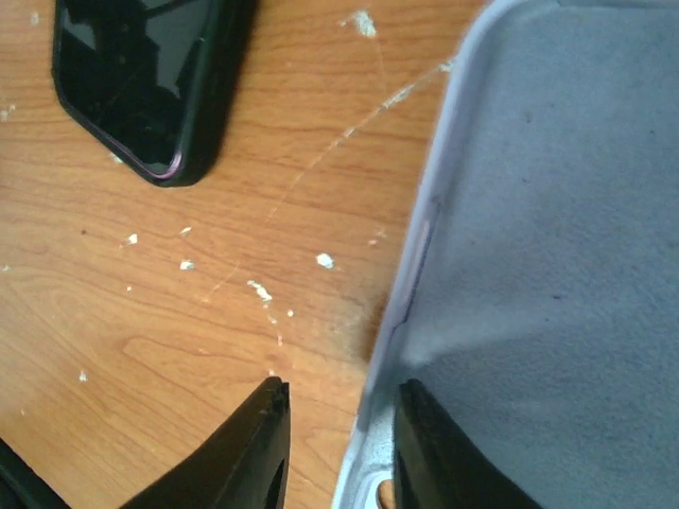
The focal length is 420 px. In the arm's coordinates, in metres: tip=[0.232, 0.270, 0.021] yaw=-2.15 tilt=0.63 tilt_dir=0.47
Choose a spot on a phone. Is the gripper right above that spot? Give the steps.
Phone: pixel (144, 69)
Spot straight below the gripper: (371, 372)
Offset right in the picture: about -0.061 m
Offset up in the picture: about 0.078 m
Picture right, in the arm's axes = (cos(yaw), sin(yaw)) = (cos(-2.15), sin(-2.15)) = (-0.547, -0.837)
Picture up, in the arm's axes = (-sin(yaw), cos(yaw)) = (0.837, -0.547)
Move = offset right * picture right + offset up * picture up = -0.061 * (-0.547, -0.837) + 0.078 * (0.837, -0.547) = (0.099, 0.008) m
Target = tip + move = (0.232, 0.270) + (0.099, 0.008) = (0.331, 0.278) m
Length of the move = sqrt(0.099^2 + 0.008^2) = 0.099 m
Lined up (within 0.02 m)? 0.099 >= 0.02, so no
